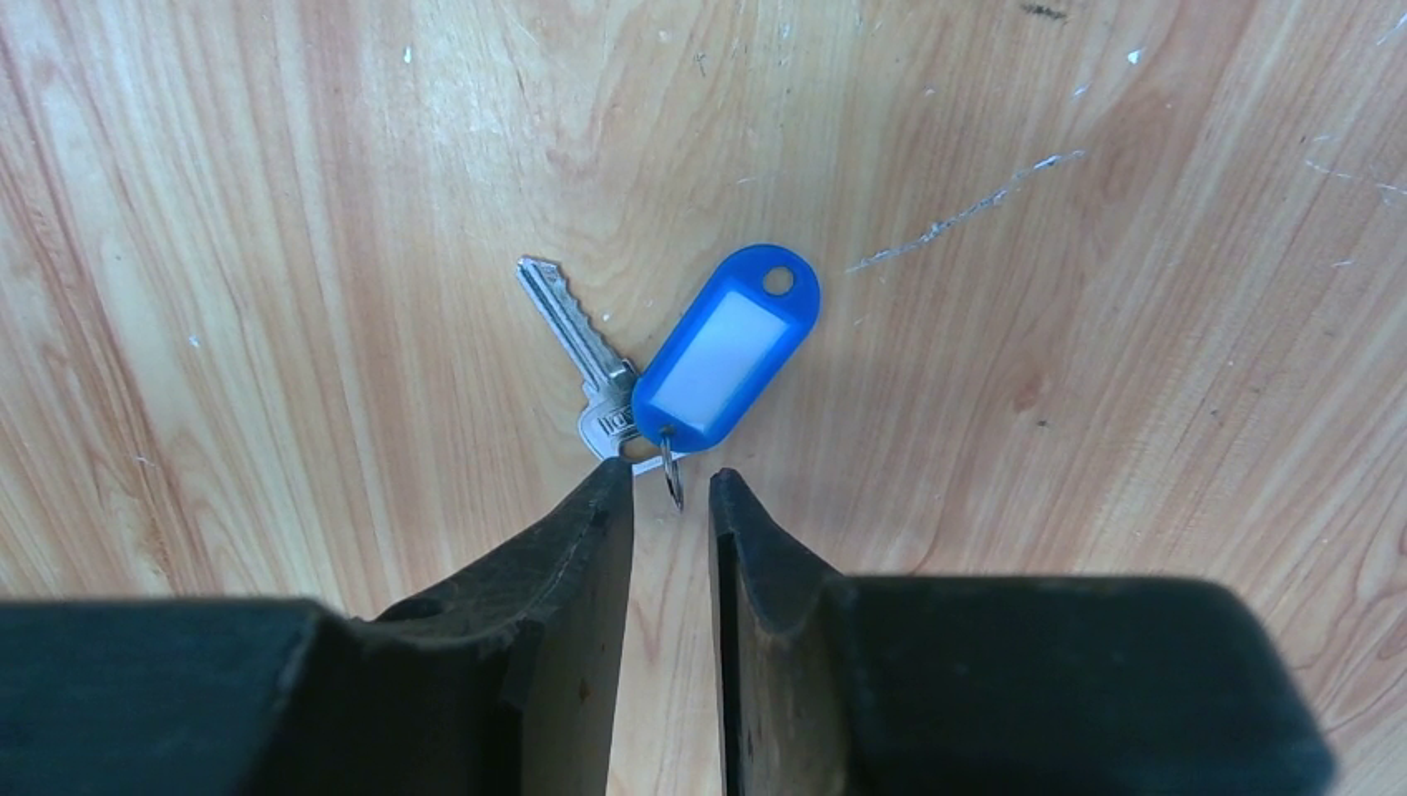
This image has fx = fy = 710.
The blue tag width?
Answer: 0.8 inches
